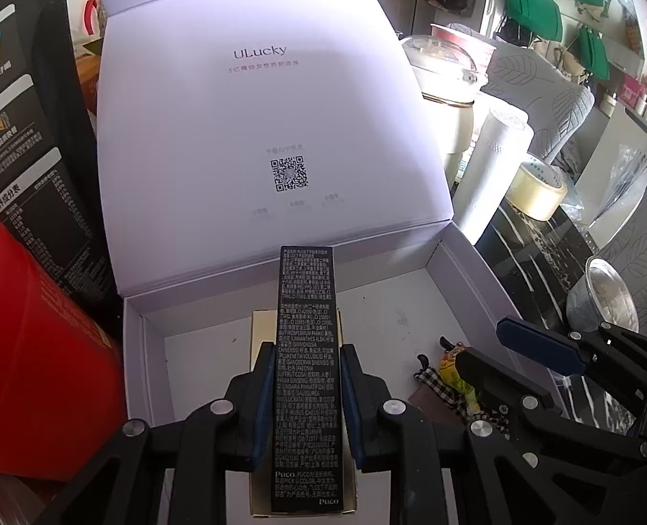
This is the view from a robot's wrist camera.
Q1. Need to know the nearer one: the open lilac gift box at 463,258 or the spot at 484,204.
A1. The closer one is the open lilac gift box at 463,258.

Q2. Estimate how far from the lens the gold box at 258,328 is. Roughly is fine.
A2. 14 centimetres or so.

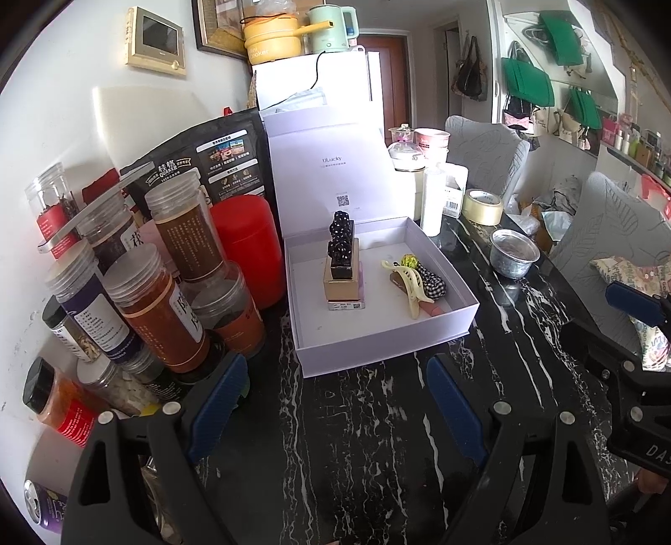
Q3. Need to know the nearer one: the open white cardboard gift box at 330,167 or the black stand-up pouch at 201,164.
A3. The closer one is the black stand-up pouch.

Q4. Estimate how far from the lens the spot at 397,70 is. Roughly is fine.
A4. 271 centimetres or so.

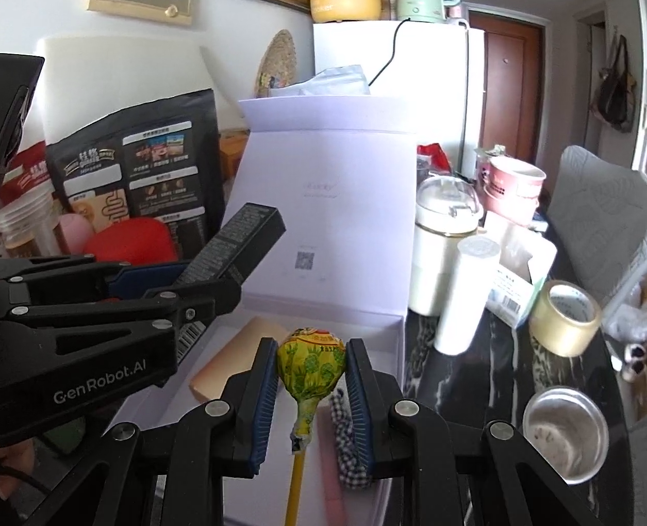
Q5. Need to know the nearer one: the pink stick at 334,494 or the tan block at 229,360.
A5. The closer one is the pink stick.

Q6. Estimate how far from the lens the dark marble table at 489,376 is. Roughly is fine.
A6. 30 centimetres or so.

